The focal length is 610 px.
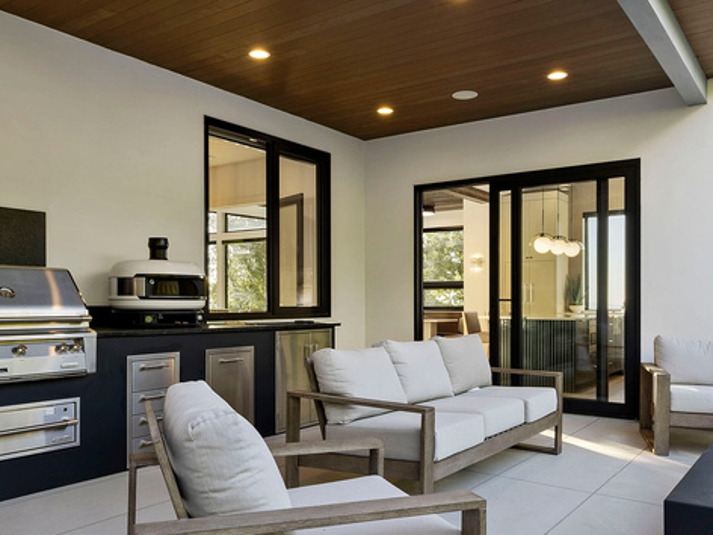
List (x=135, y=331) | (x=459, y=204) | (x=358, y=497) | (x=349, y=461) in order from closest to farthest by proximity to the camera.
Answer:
(x=358, y=497)
(x=349, y=461)
(x=135, y=331)
(x=459, y=204)

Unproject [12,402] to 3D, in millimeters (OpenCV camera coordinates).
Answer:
(-1848, 736, 3228)

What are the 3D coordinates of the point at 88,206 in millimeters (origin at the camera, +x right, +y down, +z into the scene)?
(-1919, -416, 4417)

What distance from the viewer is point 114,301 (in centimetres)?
421

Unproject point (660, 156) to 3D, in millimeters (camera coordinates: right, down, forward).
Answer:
(2624, -932, 5433)

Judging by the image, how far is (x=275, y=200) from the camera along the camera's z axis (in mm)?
6048

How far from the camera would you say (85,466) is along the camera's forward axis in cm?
355

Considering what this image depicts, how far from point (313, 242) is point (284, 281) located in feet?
2.14

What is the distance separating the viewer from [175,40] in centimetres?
450

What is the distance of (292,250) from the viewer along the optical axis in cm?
624

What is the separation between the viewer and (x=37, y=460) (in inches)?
131

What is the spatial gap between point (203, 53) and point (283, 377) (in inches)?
101

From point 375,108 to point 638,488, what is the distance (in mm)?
4114

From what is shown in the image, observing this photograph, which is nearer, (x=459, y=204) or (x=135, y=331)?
(x=135, y=331)

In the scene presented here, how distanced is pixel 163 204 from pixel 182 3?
157 centimetres

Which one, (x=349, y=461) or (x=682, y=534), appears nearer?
(x=682, y=534)

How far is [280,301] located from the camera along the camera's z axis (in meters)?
6.04

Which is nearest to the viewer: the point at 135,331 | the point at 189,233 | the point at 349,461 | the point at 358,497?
the point at 358,497

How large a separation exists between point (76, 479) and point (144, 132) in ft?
8.68

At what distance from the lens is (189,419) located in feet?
4.87

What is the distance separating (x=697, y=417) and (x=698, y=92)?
256 cm

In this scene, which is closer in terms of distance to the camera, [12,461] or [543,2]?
[12,461]

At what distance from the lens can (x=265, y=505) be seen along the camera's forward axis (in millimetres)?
1429
